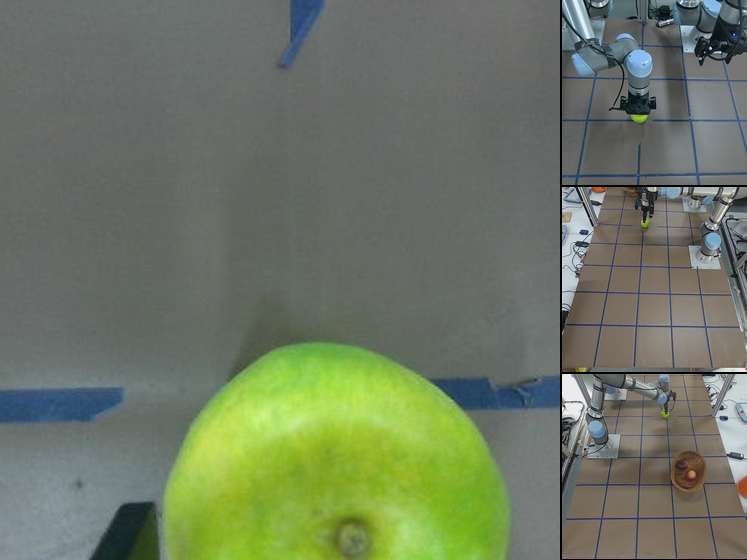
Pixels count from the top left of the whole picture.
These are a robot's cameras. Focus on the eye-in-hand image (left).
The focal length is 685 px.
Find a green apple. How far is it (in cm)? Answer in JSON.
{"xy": [337, 490], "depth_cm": 15.6}
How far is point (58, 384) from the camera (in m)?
0.203
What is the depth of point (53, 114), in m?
0.200
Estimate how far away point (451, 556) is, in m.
0.158
